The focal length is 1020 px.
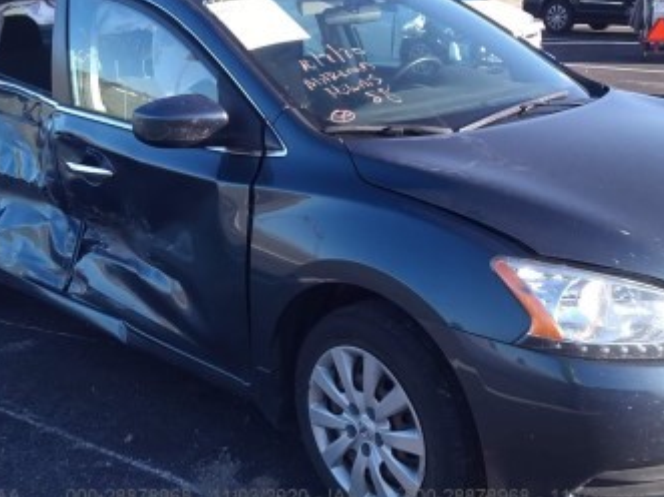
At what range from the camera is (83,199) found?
3.96 m

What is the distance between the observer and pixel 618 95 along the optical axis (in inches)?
158

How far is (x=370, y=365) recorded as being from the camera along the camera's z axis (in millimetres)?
2964

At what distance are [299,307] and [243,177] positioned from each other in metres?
0.47

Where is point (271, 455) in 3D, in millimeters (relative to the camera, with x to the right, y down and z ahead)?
(-212, 737, 3633)

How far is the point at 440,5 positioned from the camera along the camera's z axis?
14.1 feet

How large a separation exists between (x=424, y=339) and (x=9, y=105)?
238 centimetres

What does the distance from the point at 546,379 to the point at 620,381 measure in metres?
0.18

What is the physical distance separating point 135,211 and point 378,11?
123 cm

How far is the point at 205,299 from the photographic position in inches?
137

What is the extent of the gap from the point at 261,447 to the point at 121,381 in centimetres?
87

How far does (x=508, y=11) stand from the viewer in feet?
41.8

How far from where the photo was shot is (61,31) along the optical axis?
4.13m

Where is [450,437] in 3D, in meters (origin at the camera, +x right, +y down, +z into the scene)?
(0.33, 0.52, 2.79)

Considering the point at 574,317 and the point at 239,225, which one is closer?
the point at 574,317

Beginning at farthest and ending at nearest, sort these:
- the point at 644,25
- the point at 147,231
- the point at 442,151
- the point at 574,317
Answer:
the point at 644,25
the point at 147,231
the point at 442,151
the point at 574,317

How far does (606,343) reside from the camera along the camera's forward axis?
2.56m

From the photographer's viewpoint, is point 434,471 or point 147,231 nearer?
point 434,471

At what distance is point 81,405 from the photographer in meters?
4.09

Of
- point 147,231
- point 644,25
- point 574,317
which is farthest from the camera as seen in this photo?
point 644,25

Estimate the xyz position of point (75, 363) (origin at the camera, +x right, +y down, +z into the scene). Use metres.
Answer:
(-1.11, 0.50, 4.49)

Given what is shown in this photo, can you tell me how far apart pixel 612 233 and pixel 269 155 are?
113 centimetres
